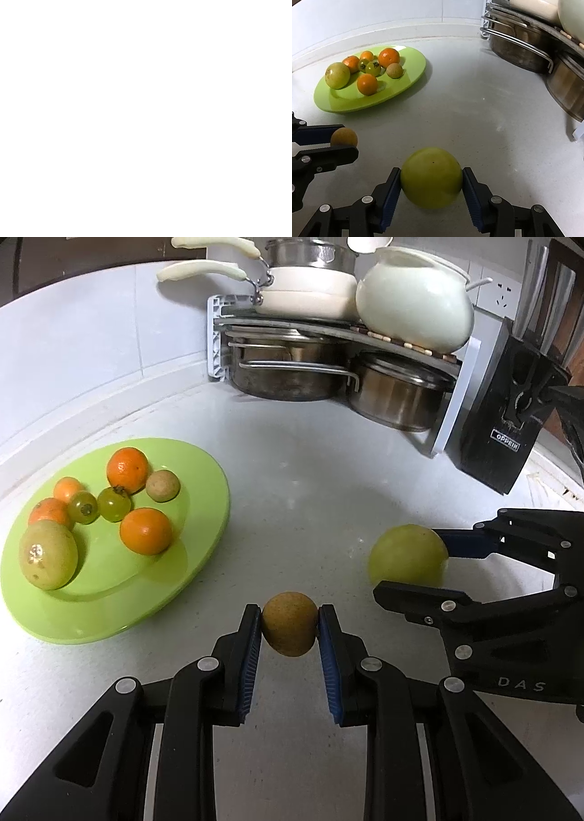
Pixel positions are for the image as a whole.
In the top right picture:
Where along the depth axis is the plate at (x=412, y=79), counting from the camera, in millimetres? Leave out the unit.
216
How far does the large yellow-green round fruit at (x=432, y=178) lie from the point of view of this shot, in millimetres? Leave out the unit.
90
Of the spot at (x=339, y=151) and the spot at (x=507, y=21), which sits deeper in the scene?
spot at (x=507, y=21)
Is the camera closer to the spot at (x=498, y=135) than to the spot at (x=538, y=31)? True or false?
True.
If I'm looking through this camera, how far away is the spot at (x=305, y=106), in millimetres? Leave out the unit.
214
